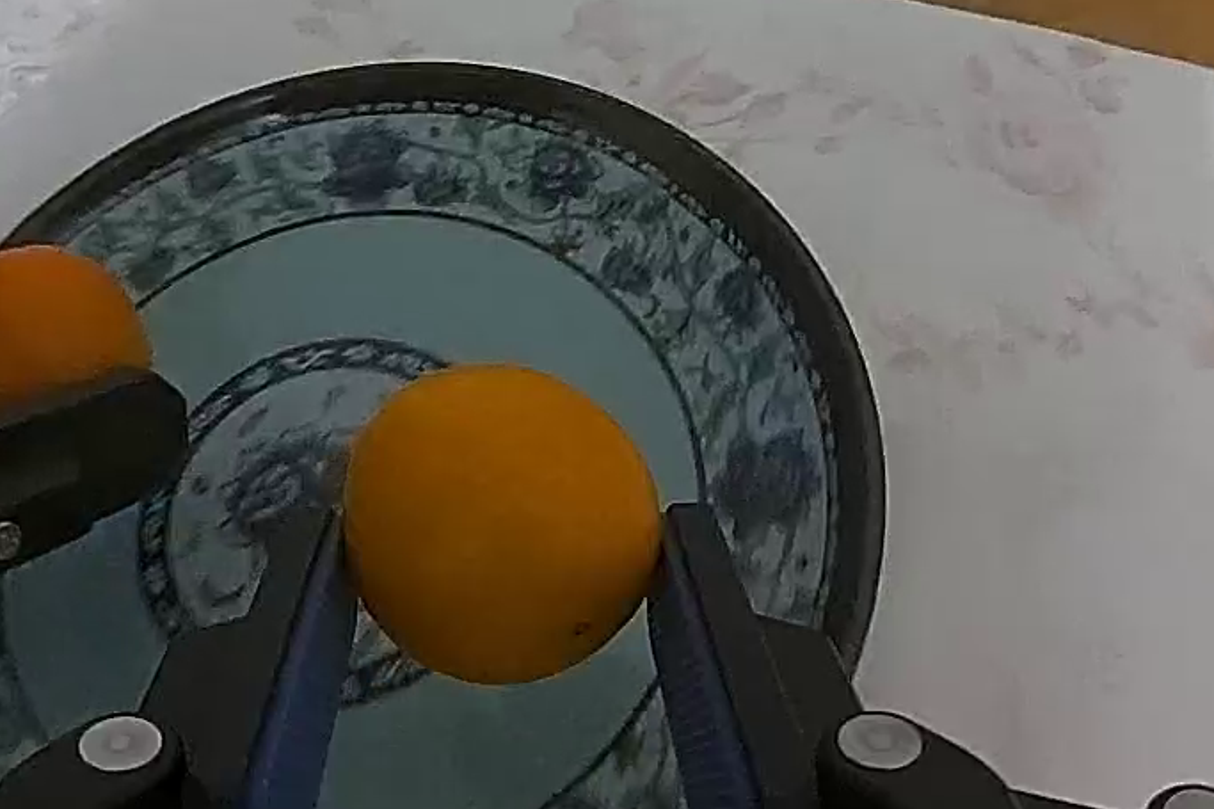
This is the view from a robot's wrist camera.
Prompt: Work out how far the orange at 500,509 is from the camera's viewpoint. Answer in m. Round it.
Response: 0.10 metres

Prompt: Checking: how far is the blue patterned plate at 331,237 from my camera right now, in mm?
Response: 212 millimetres

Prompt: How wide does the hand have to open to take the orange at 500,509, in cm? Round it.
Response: 3 centimetres

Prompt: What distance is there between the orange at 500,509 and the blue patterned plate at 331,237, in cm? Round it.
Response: 12 centimetres

